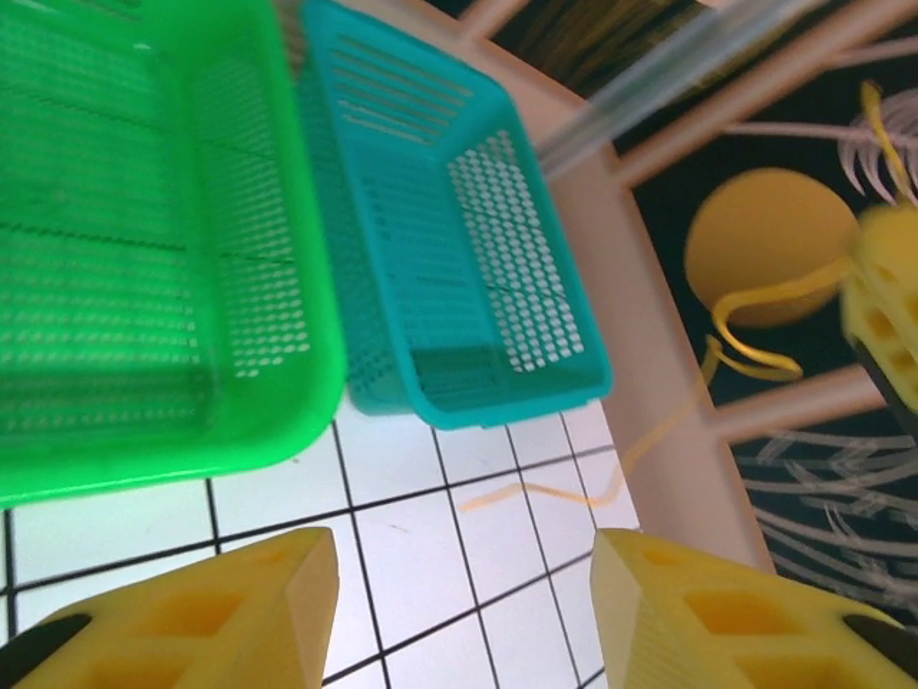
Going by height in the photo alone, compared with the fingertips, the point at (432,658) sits lower.
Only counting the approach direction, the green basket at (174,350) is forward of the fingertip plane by 256 millimeters.
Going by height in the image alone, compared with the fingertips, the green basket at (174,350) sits higher.
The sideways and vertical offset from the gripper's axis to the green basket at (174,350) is 185 millimeters to the left and 91 millimeters down.
